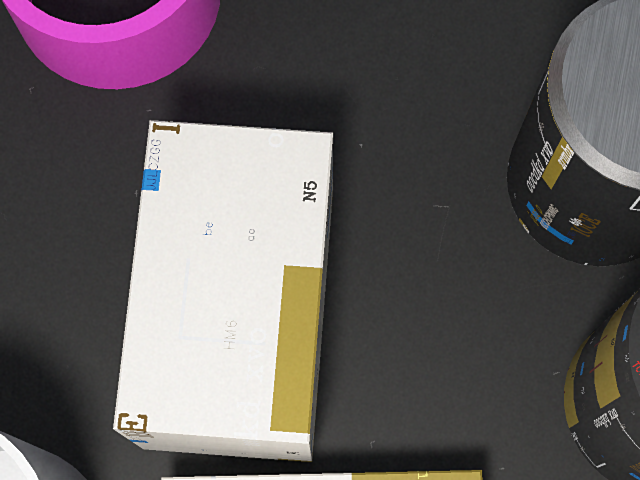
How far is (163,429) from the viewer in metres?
0.423

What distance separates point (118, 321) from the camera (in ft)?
1.662

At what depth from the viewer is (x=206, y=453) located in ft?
1.603

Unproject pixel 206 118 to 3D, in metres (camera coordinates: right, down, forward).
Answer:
(-0.049, -0.052, 0.530)

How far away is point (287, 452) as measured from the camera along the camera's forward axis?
1.505ft

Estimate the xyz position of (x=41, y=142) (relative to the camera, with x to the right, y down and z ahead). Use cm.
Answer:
(-11.9, -4.2, 52.7)

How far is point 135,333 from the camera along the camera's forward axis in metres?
0.432

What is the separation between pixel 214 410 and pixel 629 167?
0.162 m

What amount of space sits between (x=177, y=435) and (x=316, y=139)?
11.7 centimetres

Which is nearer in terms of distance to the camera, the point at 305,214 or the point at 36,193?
the point at 305,214

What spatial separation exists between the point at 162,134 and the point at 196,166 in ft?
0.058

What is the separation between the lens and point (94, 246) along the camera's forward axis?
0.515m

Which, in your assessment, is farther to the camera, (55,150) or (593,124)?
(55,150)

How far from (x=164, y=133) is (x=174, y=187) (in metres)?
0.021

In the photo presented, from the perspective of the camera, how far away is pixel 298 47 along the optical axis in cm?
53.8

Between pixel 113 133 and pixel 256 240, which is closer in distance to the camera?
pixel 256 240

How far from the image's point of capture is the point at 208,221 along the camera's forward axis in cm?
44.2
